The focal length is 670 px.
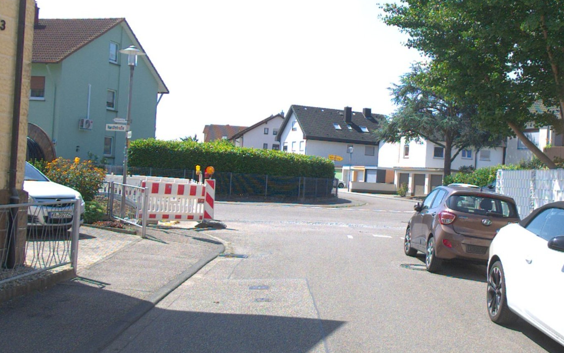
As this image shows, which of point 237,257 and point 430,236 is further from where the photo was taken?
point 237,257

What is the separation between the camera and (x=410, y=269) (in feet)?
38.8

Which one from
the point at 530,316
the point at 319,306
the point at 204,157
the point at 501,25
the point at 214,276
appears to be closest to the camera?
the point at 530,316

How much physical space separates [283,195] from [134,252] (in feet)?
78.6

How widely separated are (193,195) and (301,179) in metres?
18.8

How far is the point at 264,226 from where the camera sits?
19011mm

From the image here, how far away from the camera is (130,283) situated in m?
8.79

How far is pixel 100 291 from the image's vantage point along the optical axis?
8.17 metres

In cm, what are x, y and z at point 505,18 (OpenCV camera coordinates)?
(477, -322, 1405)

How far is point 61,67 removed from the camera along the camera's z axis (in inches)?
1470

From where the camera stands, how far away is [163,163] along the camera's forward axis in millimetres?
31980

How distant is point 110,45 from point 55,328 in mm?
36762

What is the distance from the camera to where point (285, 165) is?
35591 mm

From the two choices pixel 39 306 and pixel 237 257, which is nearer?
pixel 39 306

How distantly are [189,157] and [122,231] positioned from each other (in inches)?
707

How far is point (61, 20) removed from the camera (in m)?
43.4

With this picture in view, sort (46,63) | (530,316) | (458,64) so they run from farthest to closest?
1. (46,63)
2. (458,64)
3. (530,316)

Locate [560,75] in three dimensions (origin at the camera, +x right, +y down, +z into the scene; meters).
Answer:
(6.23, -2.15, 14.68)

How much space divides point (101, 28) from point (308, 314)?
3657cm

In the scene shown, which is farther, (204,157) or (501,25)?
(204,157)

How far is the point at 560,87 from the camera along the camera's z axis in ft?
48.3

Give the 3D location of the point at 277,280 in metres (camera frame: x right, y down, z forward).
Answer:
(-0.06, 1.45, 9.86)

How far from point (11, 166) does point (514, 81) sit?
12.6m
